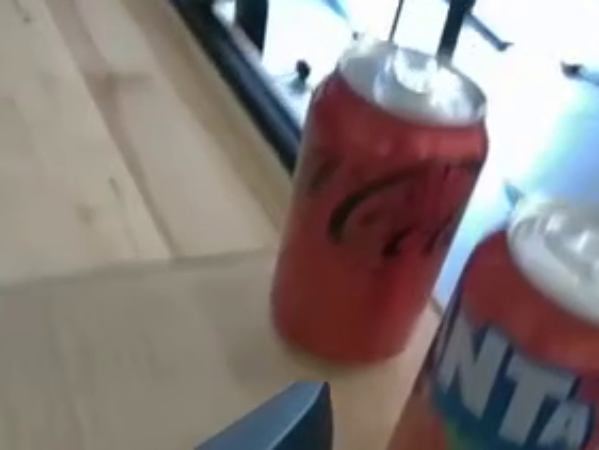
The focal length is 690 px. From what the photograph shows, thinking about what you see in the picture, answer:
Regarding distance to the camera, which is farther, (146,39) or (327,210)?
(146,39)

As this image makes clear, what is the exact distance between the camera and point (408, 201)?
236 millimetres

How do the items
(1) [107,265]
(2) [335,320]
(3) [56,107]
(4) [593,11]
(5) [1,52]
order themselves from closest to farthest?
(2) [335,320] → (1) [107,265] → (3) [56,107] → (5) [1,52] → (4) [593,11]

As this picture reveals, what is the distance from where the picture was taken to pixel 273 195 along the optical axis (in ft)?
1.516

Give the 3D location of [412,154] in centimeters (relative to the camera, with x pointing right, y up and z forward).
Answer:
(3.7, 2.3, 22.7)

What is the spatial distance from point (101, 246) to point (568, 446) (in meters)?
0.283

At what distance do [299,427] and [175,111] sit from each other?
1.470 ft

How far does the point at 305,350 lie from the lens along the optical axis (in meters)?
0.291

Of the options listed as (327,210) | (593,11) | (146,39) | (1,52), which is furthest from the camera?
(593,11)

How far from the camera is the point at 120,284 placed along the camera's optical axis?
315mm

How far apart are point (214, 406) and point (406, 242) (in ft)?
0.320

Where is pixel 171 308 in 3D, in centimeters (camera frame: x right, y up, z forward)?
(-5.2, -3.6, 30.9)

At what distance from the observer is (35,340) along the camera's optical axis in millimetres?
285

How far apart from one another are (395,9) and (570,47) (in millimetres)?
922

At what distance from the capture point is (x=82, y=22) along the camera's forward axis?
58.5cm

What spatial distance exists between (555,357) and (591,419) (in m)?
0.025

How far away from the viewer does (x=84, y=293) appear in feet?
1.009

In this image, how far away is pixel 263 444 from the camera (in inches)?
3.14

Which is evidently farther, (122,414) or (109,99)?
(109,99)

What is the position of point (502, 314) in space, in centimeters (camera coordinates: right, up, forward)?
(5.2, -2.3, 17.4)

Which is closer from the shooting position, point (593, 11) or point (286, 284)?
point (286, 284)

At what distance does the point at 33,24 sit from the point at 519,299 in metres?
0.489

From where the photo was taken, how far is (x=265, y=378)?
0.286m
